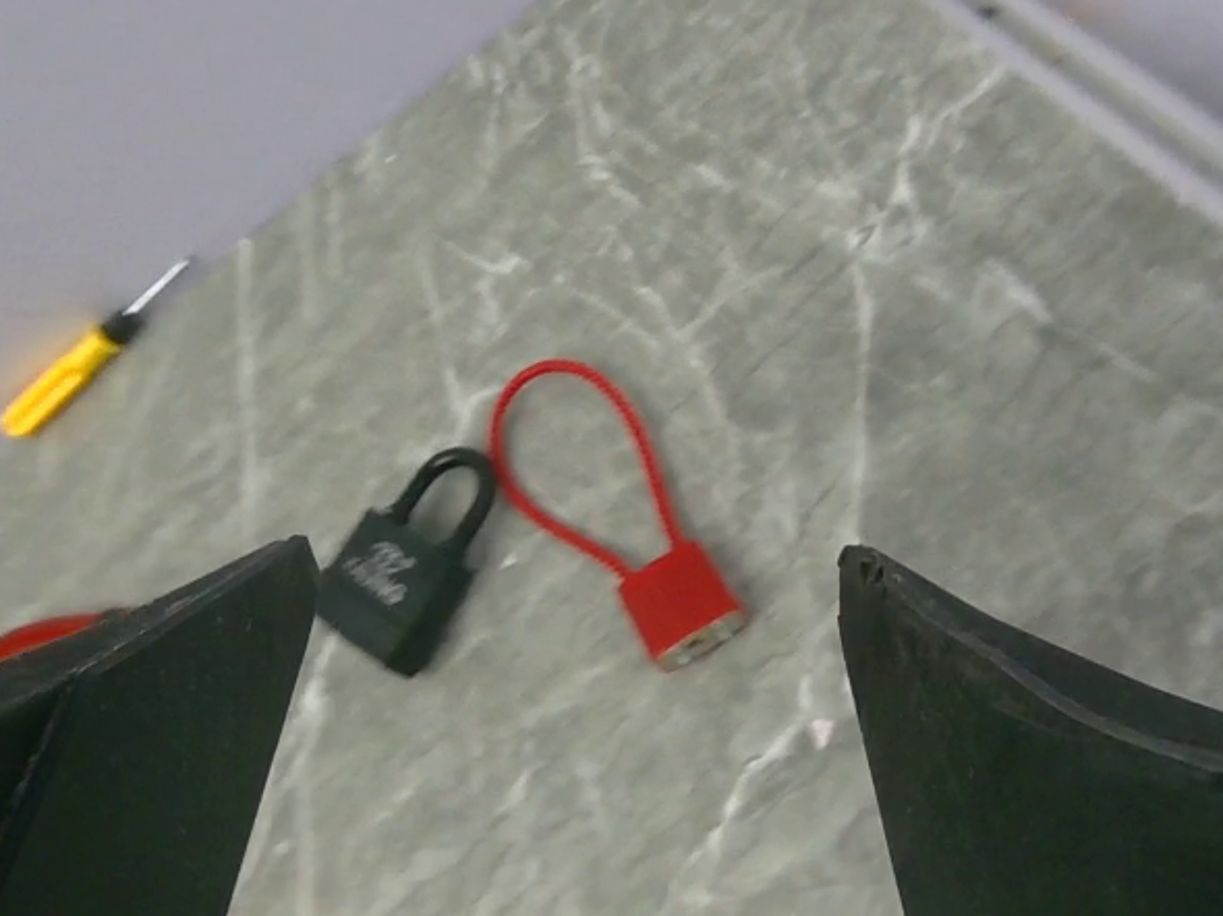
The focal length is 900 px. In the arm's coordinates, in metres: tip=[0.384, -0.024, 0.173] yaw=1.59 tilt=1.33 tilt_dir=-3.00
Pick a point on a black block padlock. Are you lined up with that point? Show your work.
Black block padlock: at (394, 583)
Spot straight below the gripper: (819, 707)
Error right in the picture ~ -0.148 m
Error up in the picture ~ 0.052 m
Picture right, in the arm's axes = (cos(yaw), sin(yaw)) = (cos(1.59), sin(1.59)) = (-0.019, 1.000)
Picture up, in the arm's axes = (-sin(yaw), cos(yaw)) = (-1.000, -0.019)
Move = error right * picture right + error up * picture up = -0.148 * (-0.019, 1.000) + 0.052 * (-1.000, -0.019) = (-0.049, -0.149) m
New position = tip + move = (0.384, -0.024) + (-0.049, -0.149) = (0.335, -0.173) m
Length of the move = sqrt((-0.049)**2 + (-0.149)**2) = 0.157 m
Lined up (within 0.02 m)? 0.157 >= 0.02, so no
